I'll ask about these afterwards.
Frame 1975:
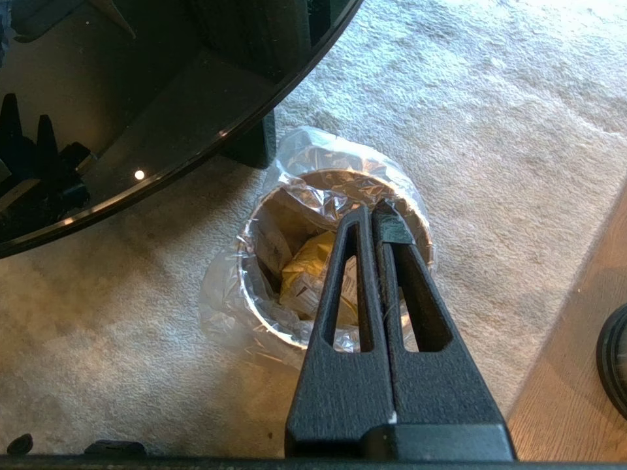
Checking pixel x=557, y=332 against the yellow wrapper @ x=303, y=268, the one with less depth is the yellow wrapper @ x=303, y=268.
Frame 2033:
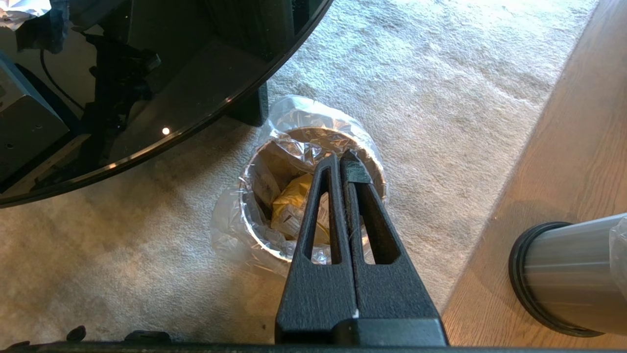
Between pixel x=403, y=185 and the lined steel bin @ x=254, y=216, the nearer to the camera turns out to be the lined steel bin @ x=254, y=216.
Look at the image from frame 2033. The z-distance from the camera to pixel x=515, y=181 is 71 centimetres.
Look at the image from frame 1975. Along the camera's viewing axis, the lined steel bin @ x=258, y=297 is 42 centimetres out.
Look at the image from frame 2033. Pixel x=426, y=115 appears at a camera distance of 77 centimetres.
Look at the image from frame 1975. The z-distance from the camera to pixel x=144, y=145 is 33 centimetres.
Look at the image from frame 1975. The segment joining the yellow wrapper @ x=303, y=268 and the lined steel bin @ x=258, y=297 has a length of 6 centimetres.
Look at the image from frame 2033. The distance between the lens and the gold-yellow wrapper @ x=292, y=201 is 45 centimetres.
